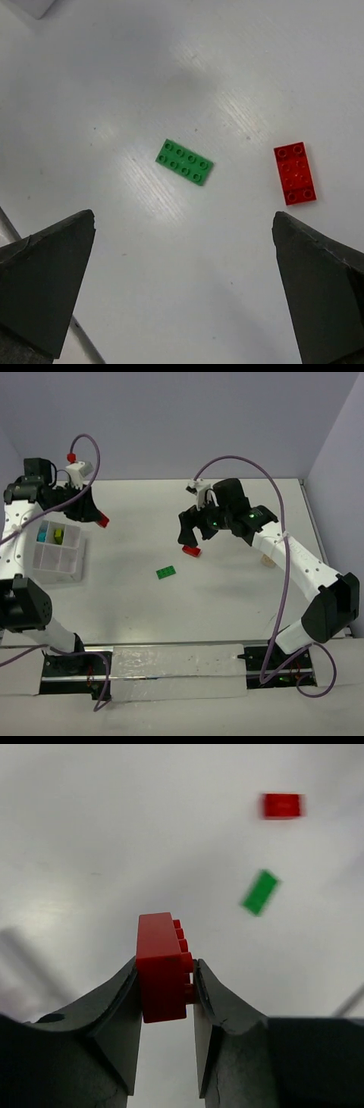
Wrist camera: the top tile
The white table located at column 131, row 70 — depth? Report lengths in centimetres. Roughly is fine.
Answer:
40 cm
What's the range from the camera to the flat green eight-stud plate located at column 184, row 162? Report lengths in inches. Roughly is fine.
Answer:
15 in
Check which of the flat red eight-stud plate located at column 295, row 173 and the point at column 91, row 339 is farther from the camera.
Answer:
the point at column 91, row 339
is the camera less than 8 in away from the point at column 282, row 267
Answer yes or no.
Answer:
yes
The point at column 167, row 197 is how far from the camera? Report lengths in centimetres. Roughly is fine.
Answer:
38 cm
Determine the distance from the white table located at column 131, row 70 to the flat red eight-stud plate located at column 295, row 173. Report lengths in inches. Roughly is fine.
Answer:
9 in
